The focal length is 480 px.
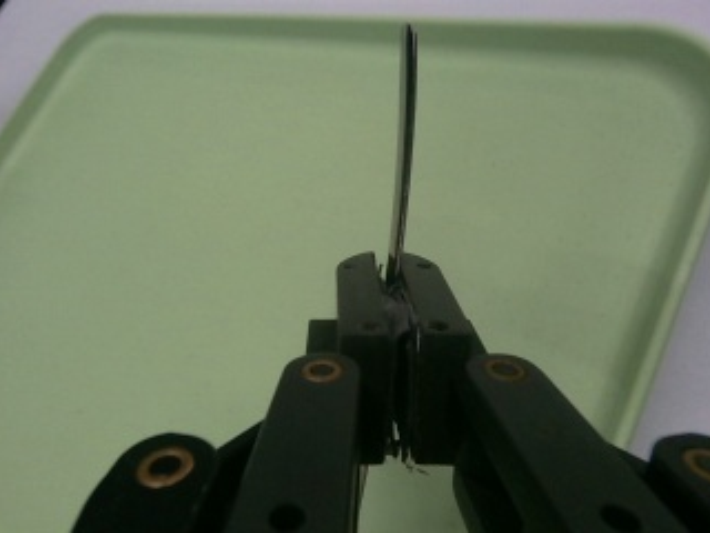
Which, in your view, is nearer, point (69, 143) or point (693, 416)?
point (693, 416)

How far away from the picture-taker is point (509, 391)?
2.66 inches

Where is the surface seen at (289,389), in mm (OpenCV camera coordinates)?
(-9, 17, 67)

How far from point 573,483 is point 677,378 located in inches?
3.81

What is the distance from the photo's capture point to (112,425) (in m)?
0.193

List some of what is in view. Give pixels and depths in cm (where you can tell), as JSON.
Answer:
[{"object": "thin handle", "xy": [402, 134]}, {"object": "tray", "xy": [149, 254], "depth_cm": 22.2}]

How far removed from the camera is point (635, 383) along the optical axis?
0.119 m

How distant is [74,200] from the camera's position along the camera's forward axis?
26.4cm

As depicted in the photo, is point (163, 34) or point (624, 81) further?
point (163, 34)

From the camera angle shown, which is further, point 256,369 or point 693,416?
point 256,369

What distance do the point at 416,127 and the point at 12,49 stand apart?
1.263 feet

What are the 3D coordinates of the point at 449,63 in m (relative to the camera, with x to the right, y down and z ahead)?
(0.037, -0.079, 0.188)

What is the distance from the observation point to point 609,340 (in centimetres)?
13.2

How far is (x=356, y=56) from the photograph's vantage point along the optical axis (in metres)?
0.211

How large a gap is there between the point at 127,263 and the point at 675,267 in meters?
0.216

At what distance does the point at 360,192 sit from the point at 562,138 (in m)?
0.072

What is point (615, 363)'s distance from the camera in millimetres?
130

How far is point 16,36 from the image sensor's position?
390 millimetres
